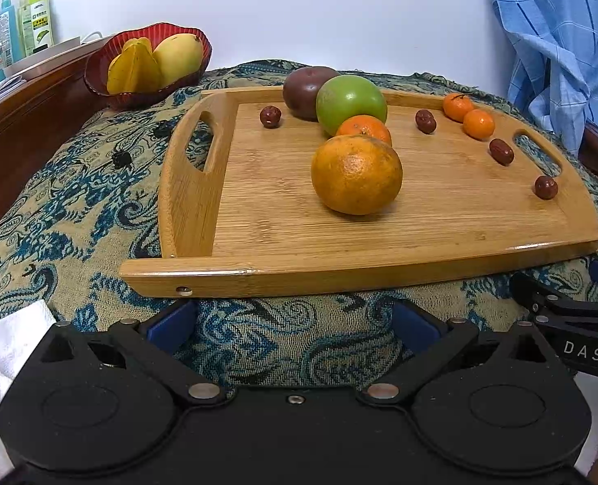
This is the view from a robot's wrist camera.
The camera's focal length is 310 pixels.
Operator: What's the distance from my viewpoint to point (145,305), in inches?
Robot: It's 5.8 in away.
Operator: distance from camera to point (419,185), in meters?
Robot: I'd estimate 0.212 m.
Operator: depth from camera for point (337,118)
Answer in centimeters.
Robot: I'd say 21.6 cm.
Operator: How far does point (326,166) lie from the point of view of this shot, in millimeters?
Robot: It's about 157 mm away.
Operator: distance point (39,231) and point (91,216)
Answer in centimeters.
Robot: Best guess: 6.0 cm.
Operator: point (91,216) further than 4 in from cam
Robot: Yes
